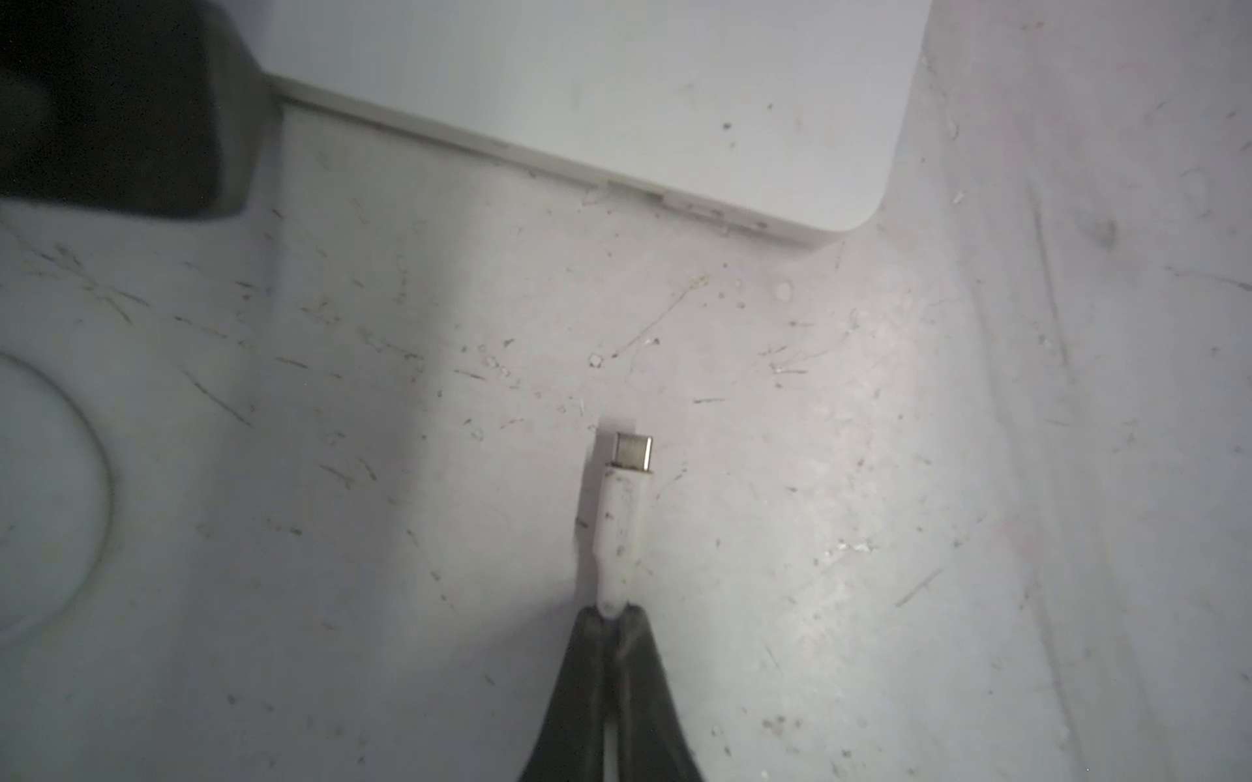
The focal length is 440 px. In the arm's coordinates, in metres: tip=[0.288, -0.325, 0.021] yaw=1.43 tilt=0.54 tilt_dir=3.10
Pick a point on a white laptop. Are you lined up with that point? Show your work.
White laptop: pixel (610, 87)
Going straight down, the gripper lands at: (619, 623)
Error right in the image ≈ -0.001 m
Error up in the image ≈ 0.111 m
Image right, in the arm's axes = (cos(yaw), sin(yaw)) = (cos(1.43), sin(1.43)) = (0.140, 0.990)
Image up, in the arm's axes = (-sin(yaw), cos(yaw)) = (-0.990, 0.140)
Move = error right · image right + error up · image up = -0.001 · (0.140, 0.990) + 0.111 · (-0.990, 0.140) = (-0.110, 0.015) m
Target = tip + move = (0.288, -0.325) + (-0.110, 0.015) = (0.178, -0.310) m
Distance to move = √((-0.110)² + 0.015²) = 0.111 m
Lined up (within 0.02 m)? 0.111 ≥ 0.02, so no
